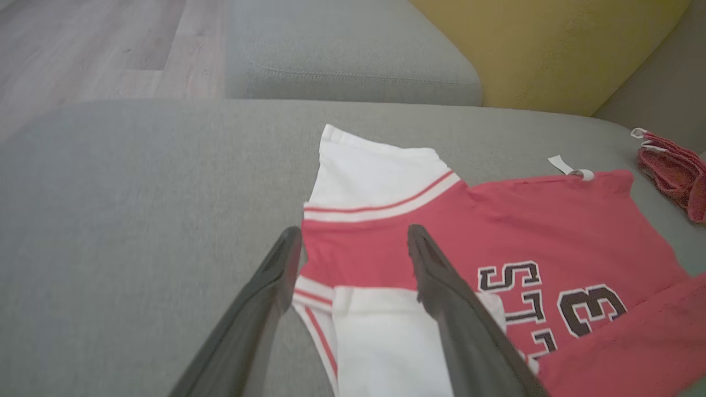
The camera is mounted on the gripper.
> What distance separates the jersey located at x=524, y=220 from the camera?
~272 mm.
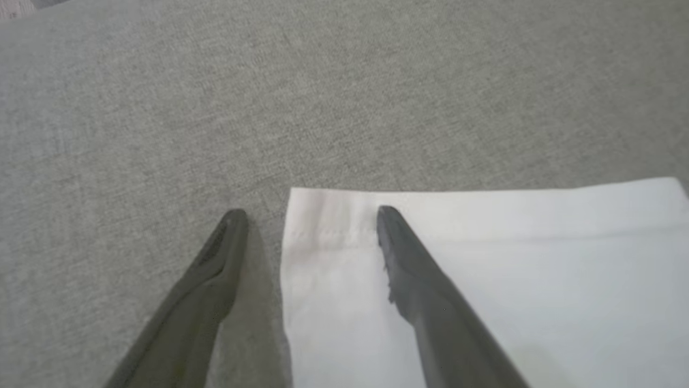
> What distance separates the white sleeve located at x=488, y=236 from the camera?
~104 mm.
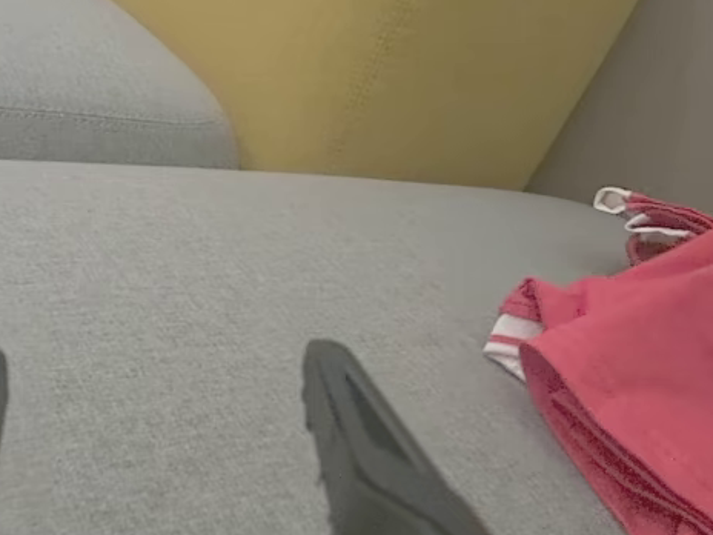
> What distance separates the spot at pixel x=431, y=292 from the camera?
~384 mm.
